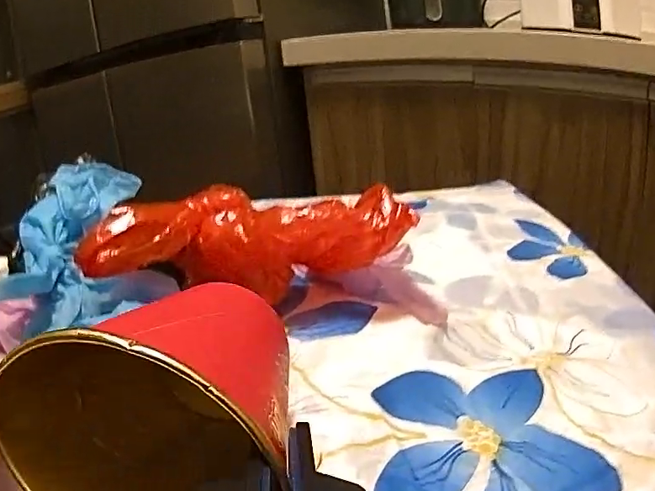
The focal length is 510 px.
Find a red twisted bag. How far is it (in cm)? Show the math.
Location: (244, 239)
Opposite edges: (78, 245), (397, 245)
Size in the image = 397 − 78 = 319 px
True size ≈ 14.7 cm
Distance = focal length × true size / size in the image = 510 × 14.7 / 319 = 23.5 cm
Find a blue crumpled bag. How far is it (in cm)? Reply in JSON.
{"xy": [76, 251], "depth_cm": 22.3}
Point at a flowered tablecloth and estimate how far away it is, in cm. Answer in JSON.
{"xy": [580, 369], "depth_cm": 20.6}
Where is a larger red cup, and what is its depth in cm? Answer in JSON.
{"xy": [151, 403], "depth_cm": 16.1}
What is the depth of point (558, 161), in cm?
70.2
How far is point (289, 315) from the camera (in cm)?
26.0
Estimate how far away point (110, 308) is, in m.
0.229
